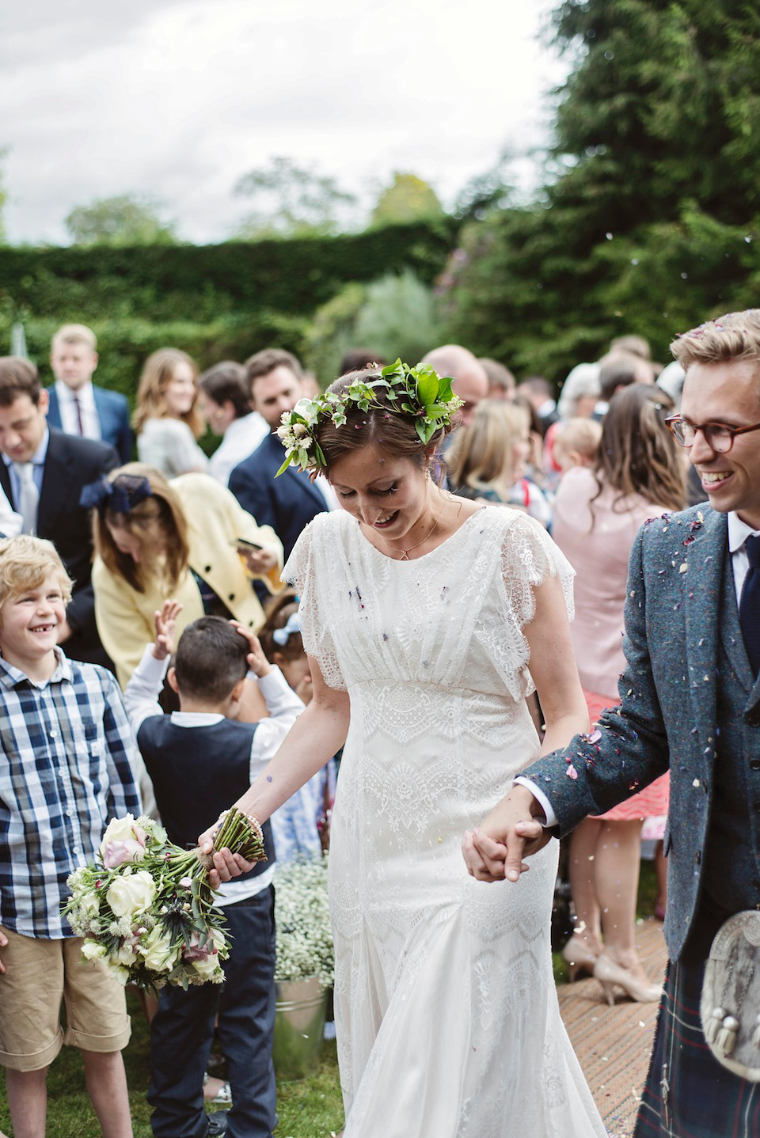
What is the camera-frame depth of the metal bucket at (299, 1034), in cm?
418.8
